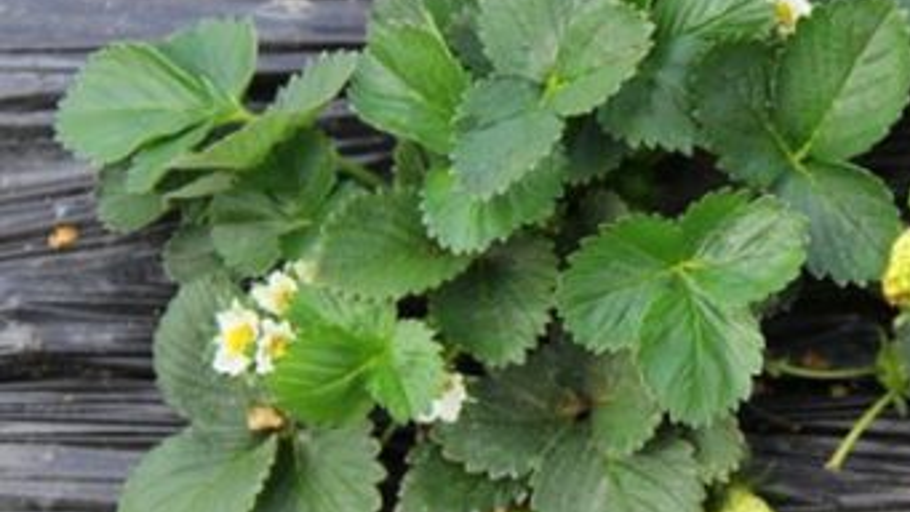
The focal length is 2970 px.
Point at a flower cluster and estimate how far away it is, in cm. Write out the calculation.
Location: (257, 324)
Edge pixels: (225, 374), (300, 265)
Size in pixels = √((300 − 225)² + (374 − 265)²) = 132 px
Actual size ≈ 3.6 cm
Depth = focal length × actual size / size in pixels = 2970 × 3.6 / 132 = 81.0 cm
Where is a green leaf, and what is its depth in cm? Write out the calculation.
Location: (684, 297)
Edge pixels: (593, 348), (801, 225)
Size in pixels = √((801 − 593)² + (348 − 225)²) = 242 px
Actual size ≈ 6.3 cm
Depth = focal length × actual size / size in pixels = 2970 × 6.3 / 242 = 77.3 cm
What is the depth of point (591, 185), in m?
0.834
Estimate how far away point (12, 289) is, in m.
0.880
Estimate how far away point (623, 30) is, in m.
0.778
